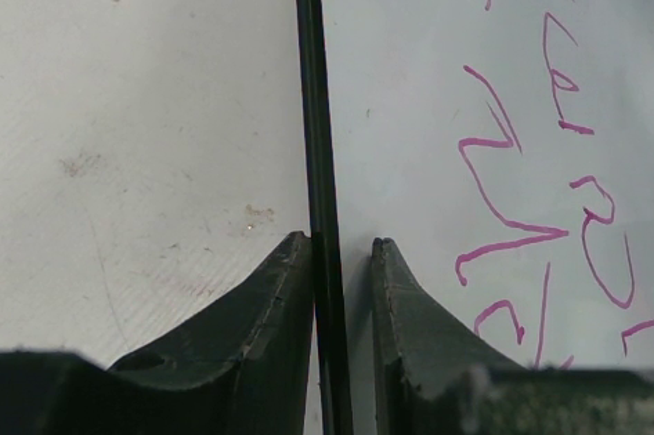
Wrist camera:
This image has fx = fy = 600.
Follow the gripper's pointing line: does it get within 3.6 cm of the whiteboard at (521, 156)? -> no
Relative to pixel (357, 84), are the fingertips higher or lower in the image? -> lower
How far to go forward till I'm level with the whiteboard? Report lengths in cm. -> 5.7 cm
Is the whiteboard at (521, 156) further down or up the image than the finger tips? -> up
